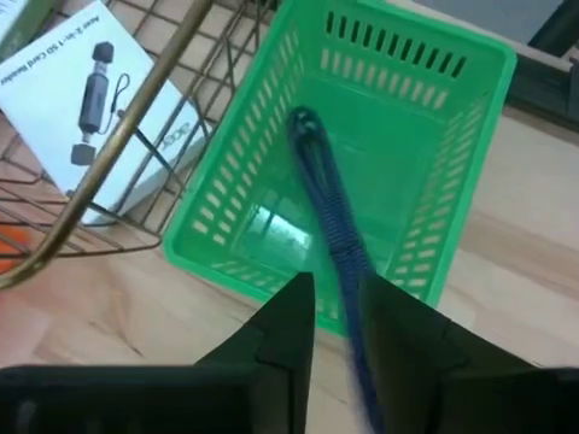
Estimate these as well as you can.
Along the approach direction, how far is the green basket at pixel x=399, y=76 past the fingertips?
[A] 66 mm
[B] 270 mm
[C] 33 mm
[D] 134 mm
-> [D]
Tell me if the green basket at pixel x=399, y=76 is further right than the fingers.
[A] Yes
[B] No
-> [A]
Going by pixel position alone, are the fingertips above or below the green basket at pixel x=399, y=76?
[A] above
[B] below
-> [B]
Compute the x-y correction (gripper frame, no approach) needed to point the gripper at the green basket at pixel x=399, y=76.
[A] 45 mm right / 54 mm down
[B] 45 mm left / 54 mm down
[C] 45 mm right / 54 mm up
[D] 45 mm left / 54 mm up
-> [C]
